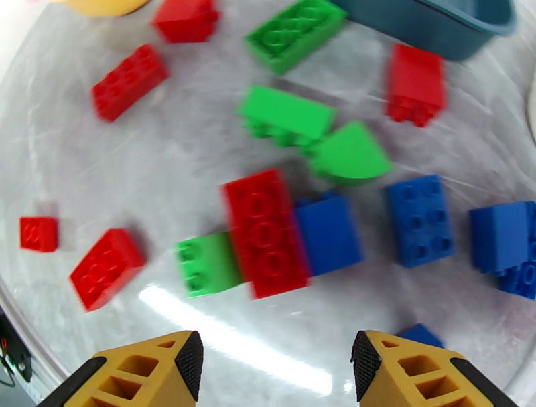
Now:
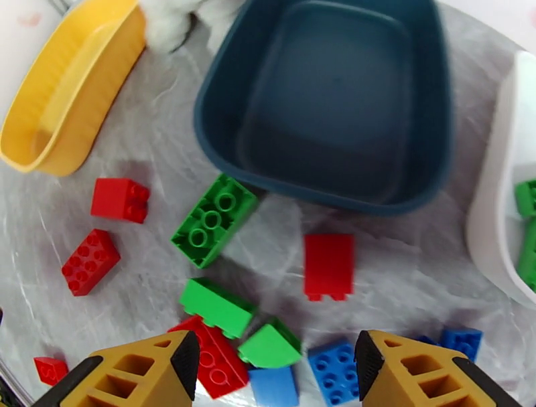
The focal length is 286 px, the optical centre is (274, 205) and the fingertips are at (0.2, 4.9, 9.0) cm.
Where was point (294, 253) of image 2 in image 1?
[375, 78]
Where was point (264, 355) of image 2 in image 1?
[346, 159]
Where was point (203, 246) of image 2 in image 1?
[279, 44]
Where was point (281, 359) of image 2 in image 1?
[365, 168]
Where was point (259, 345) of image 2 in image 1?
[342, 143]
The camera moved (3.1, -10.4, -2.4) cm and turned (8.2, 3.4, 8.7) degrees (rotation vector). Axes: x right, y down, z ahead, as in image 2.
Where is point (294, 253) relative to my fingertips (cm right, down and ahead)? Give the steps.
In image 1: (375, 78)
Lens distortion: too large to triangulate
Depth by eye ≈ 20.5 cm
Right of the camera = (x - centre x) · depth / focal length = (294 - 274) · 20.5 / 286 = 1.4 cm
Down from the camera = (y - centre y) · depth / focal length = (253 - 205) · 20.5 / 286 = 3.4 cm
From the fingertips = (right, down, depth) - fingertips = (1.4, 3.4, 20.5) - (0.2, 4.9, 9.0) = (1.2, -1.5, 11.5) cm
Between the fingers? no
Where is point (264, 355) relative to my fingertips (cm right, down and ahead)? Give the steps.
In image 1: (346, 159)
Lens distortion: too large to triangulate
Depth by eye ≈ 16.4 cm
Right of the camera ≈ -0.7 cm
Down from the camera ≈ 9.7 cm
From the fingertips = (right, down, depth) - fingertips = (-0.7, 9.7, 16.4) - (0.2, 4.9, 9.0) = (-0.9, 4.8, 7.4) cm
Between the fingers? no
